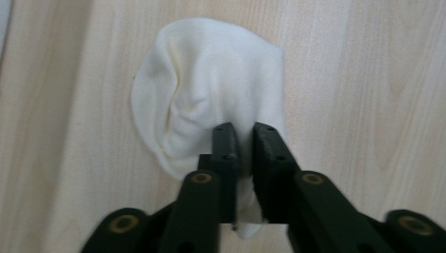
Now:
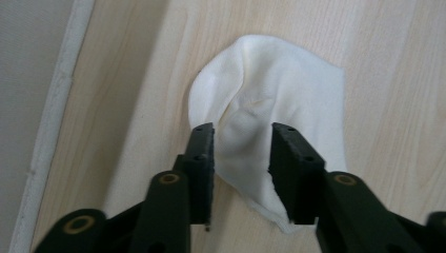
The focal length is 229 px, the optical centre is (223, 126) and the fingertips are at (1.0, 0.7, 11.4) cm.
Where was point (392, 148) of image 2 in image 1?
[348, 131]
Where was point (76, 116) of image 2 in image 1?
[6, 130]
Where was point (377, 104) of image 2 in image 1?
[326, 88]
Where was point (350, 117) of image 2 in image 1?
[299, 103]
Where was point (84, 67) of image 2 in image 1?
[9, 77]
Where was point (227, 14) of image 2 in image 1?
[157, 4]
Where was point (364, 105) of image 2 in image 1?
[312, 89]
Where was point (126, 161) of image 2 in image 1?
[68, 173]
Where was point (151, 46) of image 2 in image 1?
[80, 50]
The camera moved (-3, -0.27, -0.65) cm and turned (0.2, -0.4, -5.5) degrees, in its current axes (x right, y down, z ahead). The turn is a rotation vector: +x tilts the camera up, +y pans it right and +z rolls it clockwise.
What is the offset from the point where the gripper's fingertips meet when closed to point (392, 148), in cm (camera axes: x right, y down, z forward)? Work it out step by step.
Match in image 1: (348, 131)
Lens distortion: small
Corrected for the turn = (348, 131) rotated by (-0.2, 0.4, 5.5) degrees = (349, 144)
Shift in x = 349 − 392 = -43 px
Pixels from centre = 349 − 223 = 126 px
Depth = (focal length × move right − pixels from centre × move ahead) / shift = (229 × (-3) − 126 × (-0.65)) / (-43) = (-687 − (-81.9)) / (-43) = -605.1 / (-43) = 14.1 cm
Right of the camera ≈ 10.6 cm
Down from the camera ≈ 1.3 cm
Offset = (right, down, depth) − fingertips = (10.6, 1.3, 14.1) − (1.0, 0.7, 11.4) = (9.6, 0.6, 2.7) cm
Between the fingers? no
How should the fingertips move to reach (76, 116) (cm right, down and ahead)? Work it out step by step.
Match in image 1: (6, 130)
Lens distortion: small
Corrected for the turn = (6, 130) rotated by (-0.2, 0.4, 5.5) degrees = (10, 110)
Shift in x = 10 − 76 = -66 px
Pixels from centre = 10 − 223 = -213 px
Depth = (focal length × move right − pixels from centre × move ahead) / shift = (229 × (-3) − (-213) × (-0.65)) / (-66) = (-687 − 138.45) / (-66) = -825.45 / (-66) = 12.5 cm
Right of the camera = (x − centre x) × depth / focal length = (76 − 223) × 12.5 / 229 = -8.0 cm
Down from the camera = (y − centre y) × depth / focal length = (116 − 126) × 12.5 / 229 = -0.5 cm
Offset = (right, down, depth) − fingertips = (-8.0, -0.5, 12.5) − (1.0, 0.7, 11.4) = (-9.0, -1.2, 1.1) cm
Between the fingers? no
